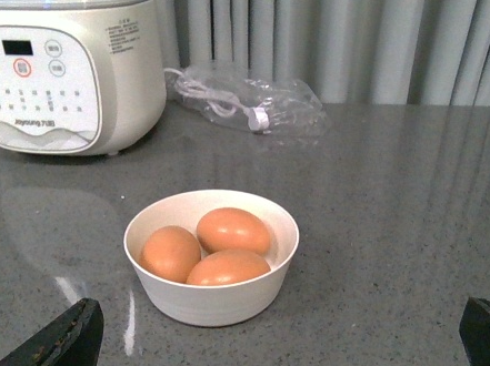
### Is the white machine at (57, 46) leftward or rightward of the gripper?
left

### Is the white bowl at (235, 303) leftward or rightward of the gripper?
left

### Is the egg at (230, 266) leftward or rightward of the gripper?
left

### If I'm looking through this camera, how far away is the white machine at (57, 46), in cm? Round it.
43

